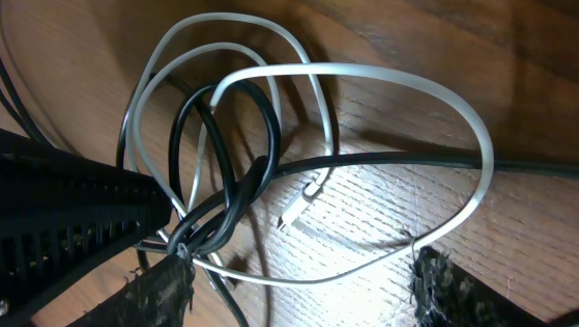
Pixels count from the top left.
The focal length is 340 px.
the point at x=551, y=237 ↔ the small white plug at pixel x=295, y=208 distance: 99 millimeters
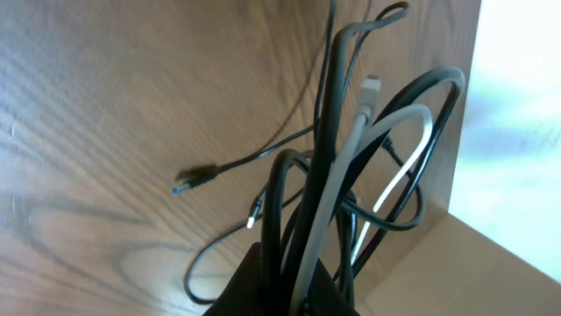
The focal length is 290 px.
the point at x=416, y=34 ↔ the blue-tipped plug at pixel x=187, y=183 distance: 338 millimeters
